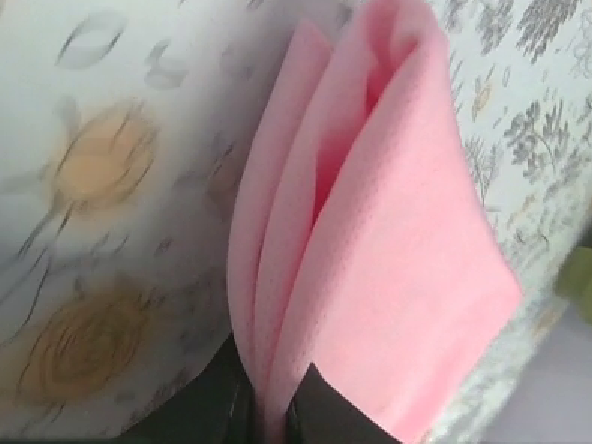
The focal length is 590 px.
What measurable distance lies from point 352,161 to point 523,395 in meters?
0.707

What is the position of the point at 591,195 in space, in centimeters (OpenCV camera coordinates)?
(21.9, -1.9, 44.8)

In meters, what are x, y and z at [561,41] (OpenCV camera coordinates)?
(0.101, -0.069, 0.235)

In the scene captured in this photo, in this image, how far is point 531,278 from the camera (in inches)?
16.90

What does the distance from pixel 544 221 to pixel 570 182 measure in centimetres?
2.8

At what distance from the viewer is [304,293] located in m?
0.113

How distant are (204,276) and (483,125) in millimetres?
129

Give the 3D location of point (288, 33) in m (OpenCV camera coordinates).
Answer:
(-0.002, -0.036, 0.116)

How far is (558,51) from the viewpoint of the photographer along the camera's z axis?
238 mm

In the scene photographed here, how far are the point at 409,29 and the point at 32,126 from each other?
0.071 m

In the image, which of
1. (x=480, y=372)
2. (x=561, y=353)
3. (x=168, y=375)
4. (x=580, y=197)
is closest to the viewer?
(x=168, y=375)

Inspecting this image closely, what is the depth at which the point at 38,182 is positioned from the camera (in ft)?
0.290

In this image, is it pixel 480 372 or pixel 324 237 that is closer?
pixel 324 237

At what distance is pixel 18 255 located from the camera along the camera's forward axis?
91 mm

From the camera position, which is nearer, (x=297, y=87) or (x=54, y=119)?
(x=54, y=119)

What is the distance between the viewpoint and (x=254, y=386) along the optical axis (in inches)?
4.27

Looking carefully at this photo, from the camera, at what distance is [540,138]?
0.278 metres

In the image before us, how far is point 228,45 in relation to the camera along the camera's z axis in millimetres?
106

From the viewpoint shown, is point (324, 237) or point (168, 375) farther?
point (168, 375)

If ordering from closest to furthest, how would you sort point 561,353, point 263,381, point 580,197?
point 263,381
point 580,197
point 561,353

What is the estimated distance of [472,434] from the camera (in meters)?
0.627

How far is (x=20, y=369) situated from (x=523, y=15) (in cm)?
18.1

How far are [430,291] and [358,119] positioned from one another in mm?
98
